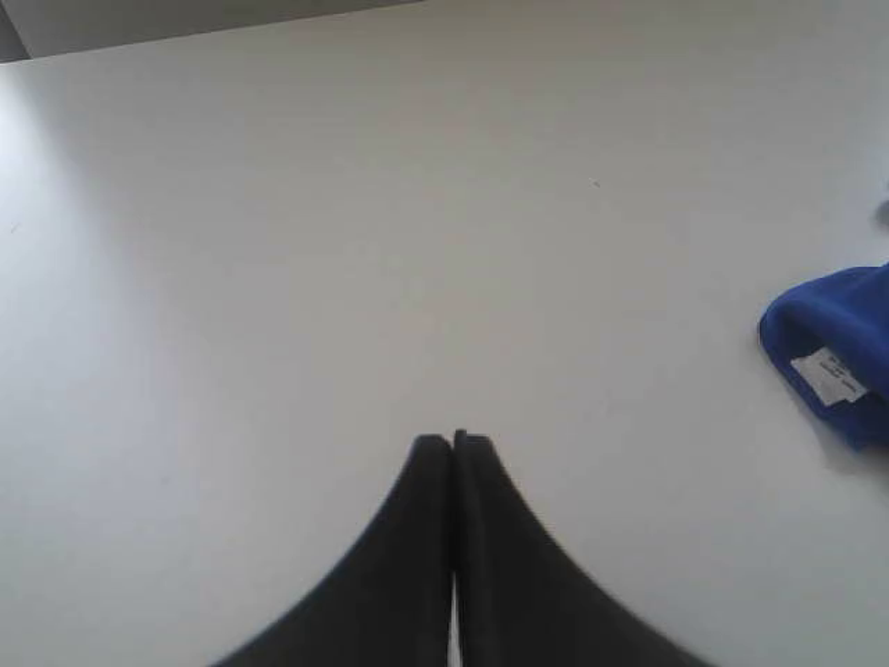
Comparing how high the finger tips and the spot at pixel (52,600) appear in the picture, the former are higher.
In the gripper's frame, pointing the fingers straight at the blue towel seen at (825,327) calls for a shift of 0.14 m right and 0.03 m down.
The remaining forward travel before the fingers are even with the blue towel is 0.14 m.
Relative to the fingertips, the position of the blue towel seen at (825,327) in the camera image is higher.
